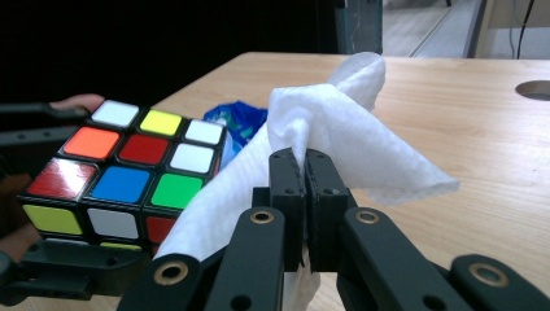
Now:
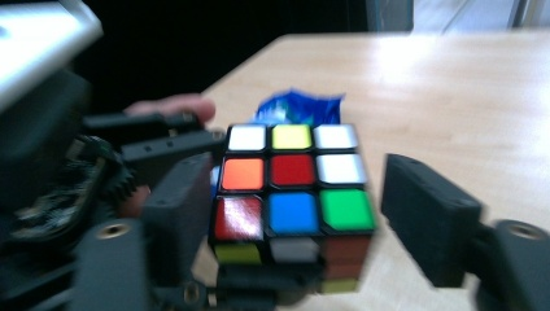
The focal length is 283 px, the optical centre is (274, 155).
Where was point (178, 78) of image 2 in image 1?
[147, 89]
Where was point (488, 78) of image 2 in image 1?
[413, 97]
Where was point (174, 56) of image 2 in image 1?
[144, 67]
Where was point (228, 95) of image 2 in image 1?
[183, 105]
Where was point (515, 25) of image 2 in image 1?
[469, 55]
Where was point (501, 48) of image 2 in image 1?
[429, 72]
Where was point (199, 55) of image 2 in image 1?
[170, 67]
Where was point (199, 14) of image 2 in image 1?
[172, 28]
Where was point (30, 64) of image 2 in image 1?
out of view
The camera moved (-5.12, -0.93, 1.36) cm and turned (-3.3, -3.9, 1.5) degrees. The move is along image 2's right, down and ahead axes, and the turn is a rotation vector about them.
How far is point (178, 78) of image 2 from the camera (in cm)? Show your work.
Match in image 1: (147, 89)
Lens distortion: small
With the camera's turn undone = (147, 89) rotated by (3.3, 3.9, -1.5) degrees = (166, 77)
Shift in x = 166 - 178 = -12 px
Pixels from centre = 166 - 274 = -108 px
Depth = (focal length * move right - pixels from centre * move ahead) / shift = (283 * (-5.12) - (-108) * 1.36) / (-12) = (-1448.96 - (-146.88)) / (-12) = -1302.08 / (-12) = 108.5 cm
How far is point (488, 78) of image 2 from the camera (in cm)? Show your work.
Match in image 1: (413, 97)
Lens distortion: small
With the camera's turn undone = (413, 97) rotated by (3.3, 3.9, -1.5) degrees = (438, 73)
Shift in x = 438 - 488 = -50 px
Pixels from centre = 438 - 274 = 164 px
Depth = (focal length * move right - pixels from centre * move ahead) / shift = (283 * (-5.12) - 164 * 1.36) / (-50) = (-1448.96 - 223.04) / (-50) = -1672 / (-50) = 33.4 cm
